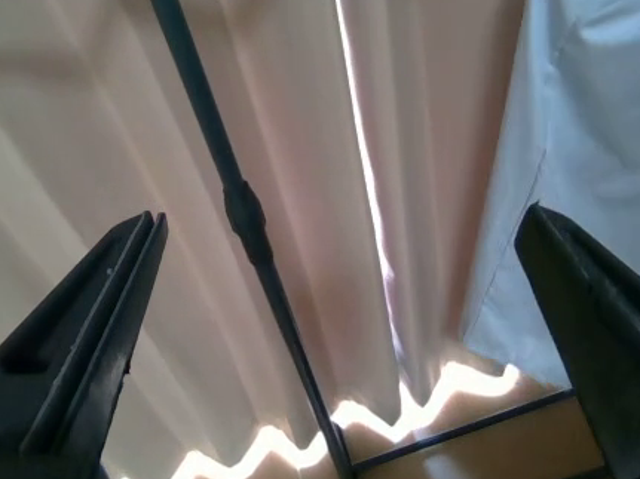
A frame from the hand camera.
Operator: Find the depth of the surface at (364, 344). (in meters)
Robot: About 0.933 meters.
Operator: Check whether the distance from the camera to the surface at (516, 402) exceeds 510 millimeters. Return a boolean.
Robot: true
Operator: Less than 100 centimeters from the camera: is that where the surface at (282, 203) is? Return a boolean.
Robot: true
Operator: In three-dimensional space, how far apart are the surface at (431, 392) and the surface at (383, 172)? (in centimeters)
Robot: About 64.9 centimeters.
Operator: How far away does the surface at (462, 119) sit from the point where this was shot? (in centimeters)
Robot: That's 68.0 centimeters.
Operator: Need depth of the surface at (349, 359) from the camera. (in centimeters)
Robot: Maybe 98.9 centimeters.
